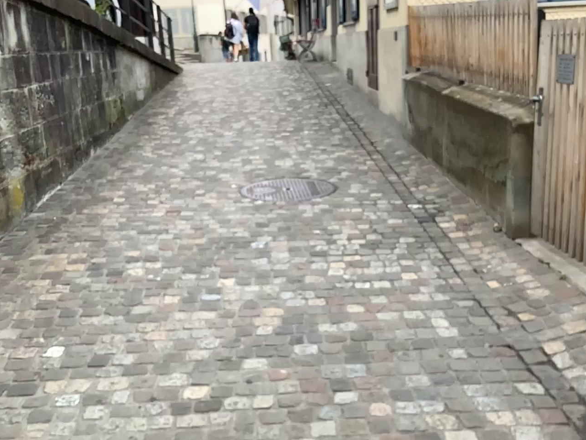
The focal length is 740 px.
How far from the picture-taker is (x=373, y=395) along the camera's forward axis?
8.76 ft

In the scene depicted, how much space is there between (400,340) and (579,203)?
1222 mm

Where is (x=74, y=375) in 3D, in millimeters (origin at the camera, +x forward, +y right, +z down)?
(2851, -832, 592)

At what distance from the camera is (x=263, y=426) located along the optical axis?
2485mm

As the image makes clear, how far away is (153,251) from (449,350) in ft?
6.38

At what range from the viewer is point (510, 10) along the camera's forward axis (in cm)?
434

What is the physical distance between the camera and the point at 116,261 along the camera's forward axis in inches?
162

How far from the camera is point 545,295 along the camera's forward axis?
3.47 metres

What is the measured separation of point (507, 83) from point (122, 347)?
2812mm

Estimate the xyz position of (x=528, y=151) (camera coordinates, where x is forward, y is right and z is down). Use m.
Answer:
(4.05, 1.31, -0.38)

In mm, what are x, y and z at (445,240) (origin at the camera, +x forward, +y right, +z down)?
(4370, 913, 126)

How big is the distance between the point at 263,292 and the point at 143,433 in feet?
4.24

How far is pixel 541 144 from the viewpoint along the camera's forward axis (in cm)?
398

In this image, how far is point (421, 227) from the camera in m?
4.65

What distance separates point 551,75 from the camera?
3.82 meters

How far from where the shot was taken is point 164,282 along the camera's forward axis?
380cm
